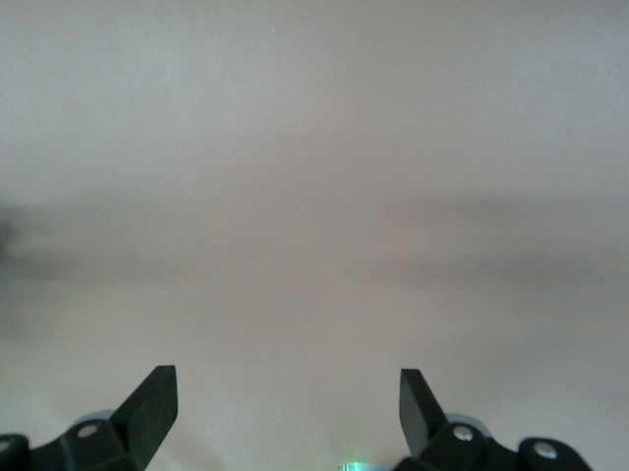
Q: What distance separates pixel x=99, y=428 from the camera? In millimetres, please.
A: About 108 millimetres from the camera.
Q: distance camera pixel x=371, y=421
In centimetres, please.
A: The camera is 64.7 centimetres from pixel x=371, y=421.
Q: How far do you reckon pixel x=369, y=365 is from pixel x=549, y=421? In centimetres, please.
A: Estimated: 31.6 centimetres.
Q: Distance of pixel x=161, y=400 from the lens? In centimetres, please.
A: Roughly 13.5 centimetres.
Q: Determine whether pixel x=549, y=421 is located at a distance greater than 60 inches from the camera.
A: nope
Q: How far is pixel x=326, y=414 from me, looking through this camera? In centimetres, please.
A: Pixel x=326, y=414 sits about 65.0 centimetres away.
